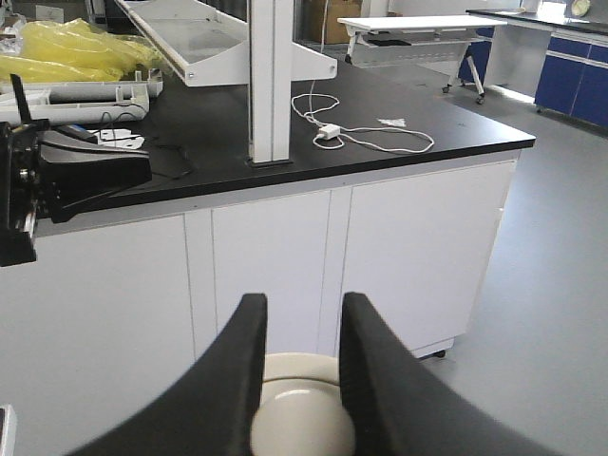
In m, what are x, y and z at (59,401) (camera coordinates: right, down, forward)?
(-0.557, 0.428, 1.064)

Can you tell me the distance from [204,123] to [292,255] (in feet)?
1.443

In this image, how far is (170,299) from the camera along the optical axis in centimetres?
105.2

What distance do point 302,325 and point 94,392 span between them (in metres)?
0.526

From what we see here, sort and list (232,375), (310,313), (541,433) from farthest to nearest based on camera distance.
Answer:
(541,433)
(310,313)
(232,375)

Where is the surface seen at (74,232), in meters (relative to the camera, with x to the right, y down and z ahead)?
(-0.435, 0.039, 0.885)

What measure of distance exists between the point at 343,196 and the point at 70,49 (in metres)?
0.981

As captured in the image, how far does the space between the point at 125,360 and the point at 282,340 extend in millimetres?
399

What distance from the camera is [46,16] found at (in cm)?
200.8

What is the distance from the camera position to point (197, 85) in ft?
3.070

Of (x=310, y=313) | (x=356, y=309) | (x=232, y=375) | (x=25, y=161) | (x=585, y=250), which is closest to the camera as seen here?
(x=232, y=375)

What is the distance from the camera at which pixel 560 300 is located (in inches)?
78.61

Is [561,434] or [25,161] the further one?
[561,434]

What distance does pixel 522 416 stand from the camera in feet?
4.801

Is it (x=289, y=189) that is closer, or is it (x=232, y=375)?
(x=232, y=375)

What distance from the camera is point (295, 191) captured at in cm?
104.3

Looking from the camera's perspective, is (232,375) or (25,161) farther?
(25,161)

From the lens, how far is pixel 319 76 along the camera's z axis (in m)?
1.032

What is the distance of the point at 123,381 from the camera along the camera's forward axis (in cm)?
111.4

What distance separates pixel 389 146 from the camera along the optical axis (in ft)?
3.802

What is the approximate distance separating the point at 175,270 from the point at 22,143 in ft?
2.401

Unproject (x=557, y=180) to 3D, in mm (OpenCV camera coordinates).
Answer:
(1655, -203, 3140)

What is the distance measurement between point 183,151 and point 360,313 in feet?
3.377
